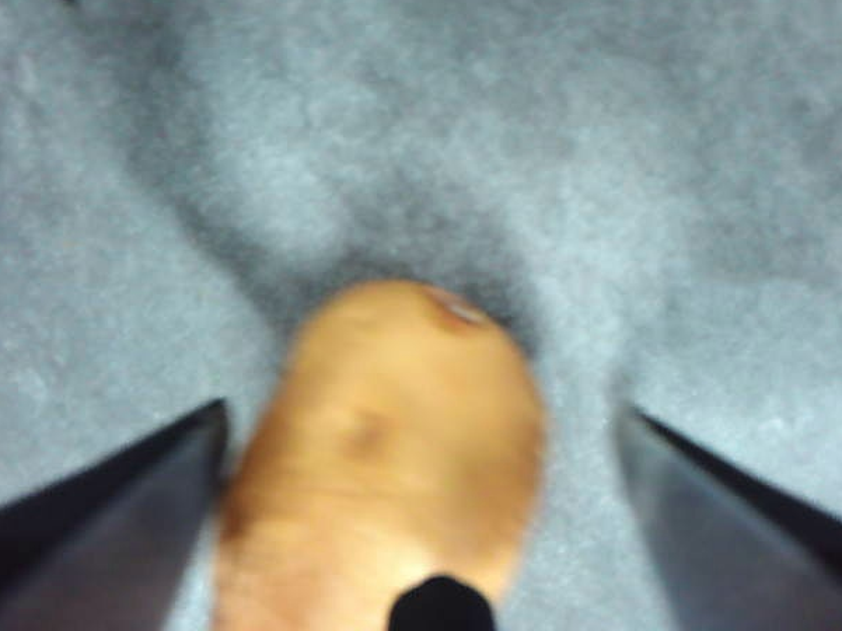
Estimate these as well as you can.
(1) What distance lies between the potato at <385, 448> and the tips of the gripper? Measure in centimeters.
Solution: 3.0
